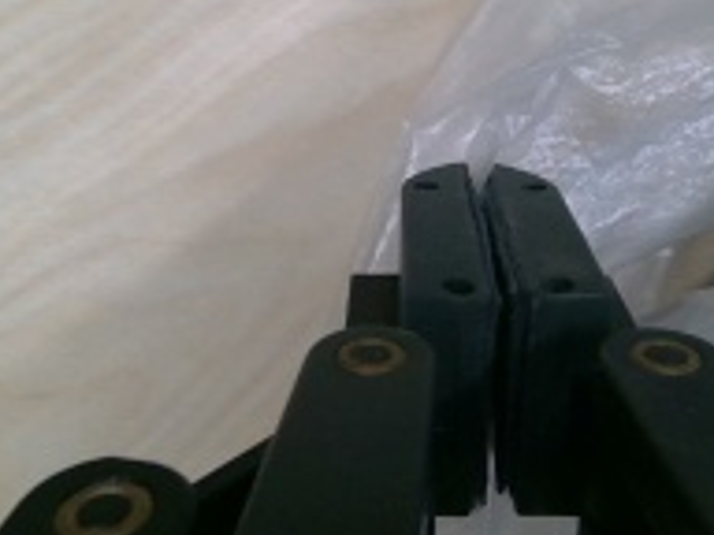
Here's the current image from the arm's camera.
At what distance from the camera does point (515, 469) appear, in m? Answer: Around 0.085 metres.
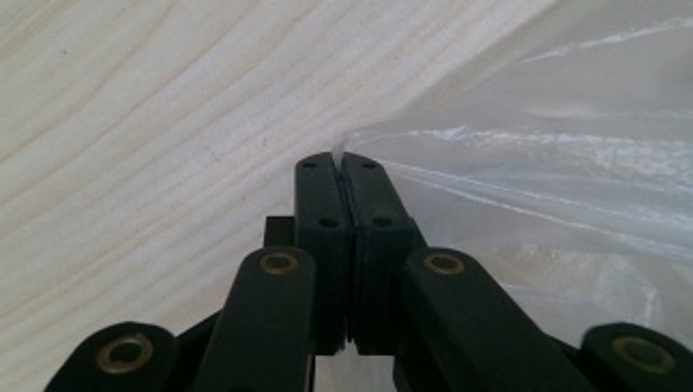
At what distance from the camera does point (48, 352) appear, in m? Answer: Around 0.140 metres.
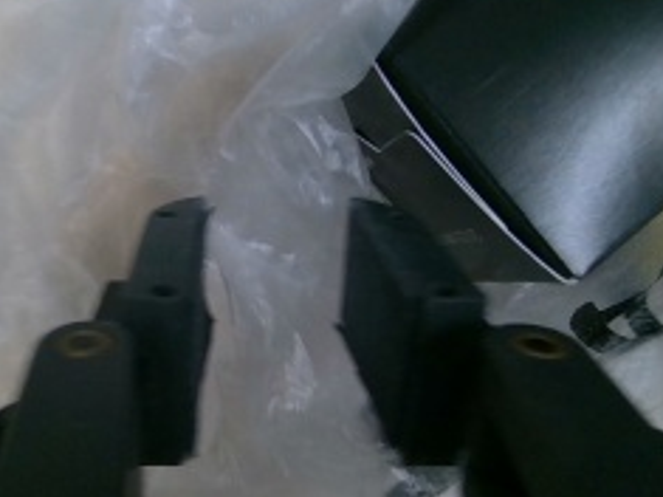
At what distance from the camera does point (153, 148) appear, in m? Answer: Around 0.134 metres.
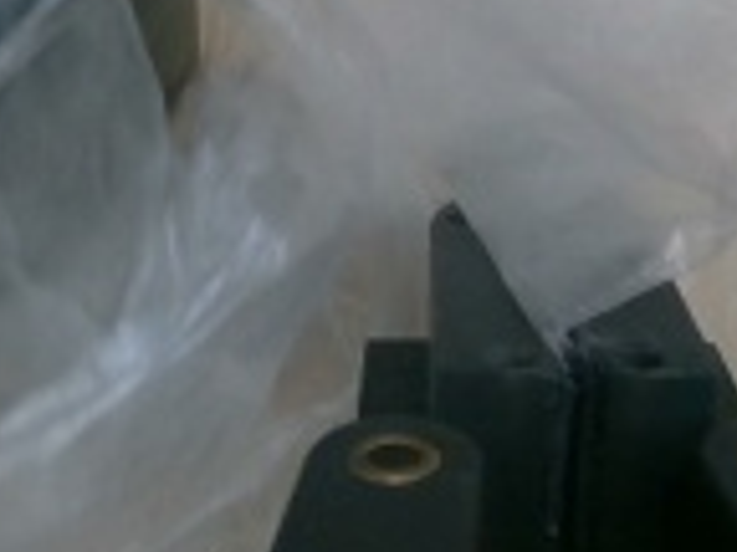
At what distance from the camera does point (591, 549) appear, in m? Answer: Around 0.079 metres.
